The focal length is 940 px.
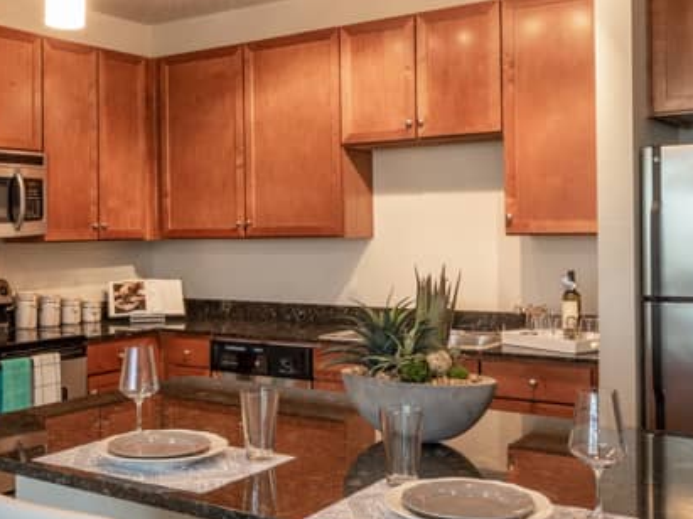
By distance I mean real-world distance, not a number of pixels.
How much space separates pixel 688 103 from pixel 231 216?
2313mm

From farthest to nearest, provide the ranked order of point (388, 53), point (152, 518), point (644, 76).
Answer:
point (388, 53) → point (644, 76) → point (152, 518)

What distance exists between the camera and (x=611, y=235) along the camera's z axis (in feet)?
11.0

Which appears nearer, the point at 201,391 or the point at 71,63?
the point at 201,391

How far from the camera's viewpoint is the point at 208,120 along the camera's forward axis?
488cm

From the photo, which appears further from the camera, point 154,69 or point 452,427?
point 154,69

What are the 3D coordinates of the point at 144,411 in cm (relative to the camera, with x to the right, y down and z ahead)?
(-51, 38, 235)

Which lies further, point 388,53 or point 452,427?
point 388,53

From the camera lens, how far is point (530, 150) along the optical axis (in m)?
3.96

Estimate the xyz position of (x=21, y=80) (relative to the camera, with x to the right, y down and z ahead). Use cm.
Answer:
(-152, -84, 428)

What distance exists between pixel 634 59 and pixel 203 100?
2370mm

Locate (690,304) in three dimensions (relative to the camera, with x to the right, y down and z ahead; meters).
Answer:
(1.13, 0.14, 3.19)

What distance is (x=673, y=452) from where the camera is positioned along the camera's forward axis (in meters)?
1.95

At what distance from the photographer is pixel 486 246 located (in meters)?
4.45

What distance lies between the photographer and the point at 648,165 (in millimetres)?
3244

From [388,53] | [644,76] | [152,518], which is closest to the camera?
[152,518]

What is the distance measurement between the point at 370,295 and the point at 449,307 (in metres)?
2.75

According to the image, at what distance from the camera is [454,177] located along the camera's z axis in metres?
4.53

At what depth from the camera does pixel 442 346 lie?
6.65ft

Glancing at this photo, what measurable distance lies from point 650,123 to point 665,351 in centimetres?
85

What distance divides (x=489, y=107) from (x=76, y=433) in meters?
2.54

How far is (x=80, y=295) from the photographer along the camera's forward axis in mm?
4975

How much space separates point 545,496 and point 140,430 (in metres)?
0.92
